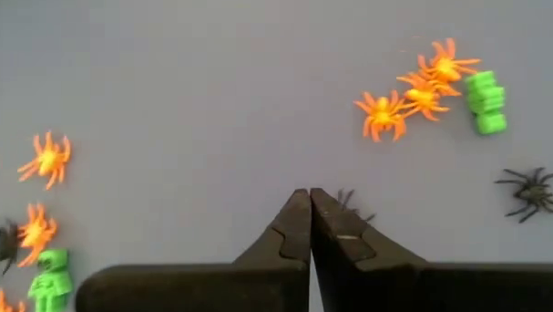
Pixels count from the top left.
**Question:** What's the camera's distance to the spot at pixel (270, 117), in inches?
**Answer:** I'd say 7.2 inches.

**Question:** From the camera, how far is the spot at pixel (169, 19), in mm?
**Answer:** Around 201 millimeters.

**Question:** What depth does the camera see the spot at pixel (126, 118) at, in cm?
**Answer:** 18.9 centimeters or so.

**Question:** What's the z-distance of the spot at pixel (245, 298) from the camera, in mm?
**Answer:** That's 35 millimeters.

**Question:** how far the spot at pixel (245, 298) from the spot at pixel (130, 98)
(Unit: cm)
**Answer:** Roughly 18.8 centimeters in a straight line.

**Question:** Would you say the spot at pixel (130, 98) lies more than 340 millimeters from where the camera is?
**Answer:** nope

